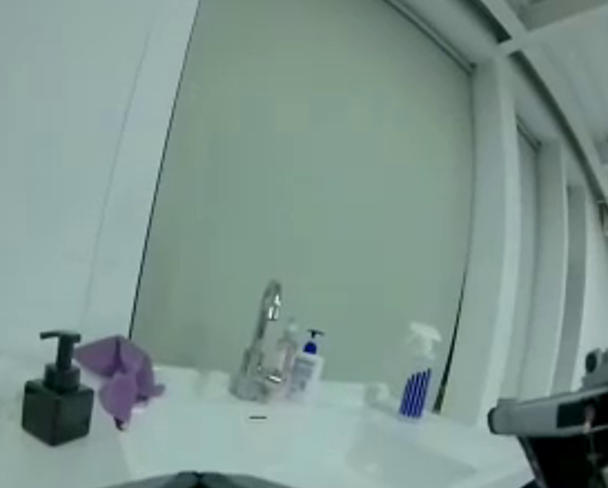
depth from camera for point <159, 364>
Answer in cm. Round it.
78 cm
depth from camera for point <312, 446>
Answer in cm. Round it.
68 cm
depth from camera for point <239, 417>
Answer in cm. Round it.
59 cm
